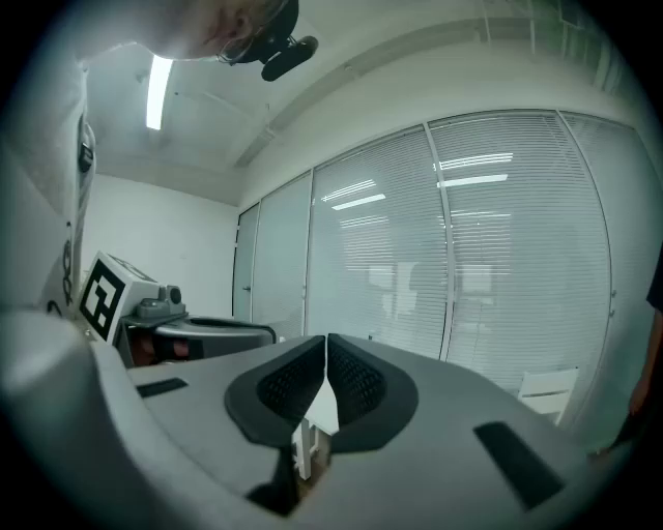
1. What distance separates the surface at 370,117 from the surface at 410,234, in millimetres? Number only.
1149
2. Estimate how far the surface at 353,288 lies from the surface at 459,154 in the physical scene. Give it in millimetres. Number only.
1128
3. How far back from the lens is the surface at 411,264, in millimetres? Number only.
870
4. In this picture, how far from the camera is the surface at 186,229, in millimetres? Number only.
2156
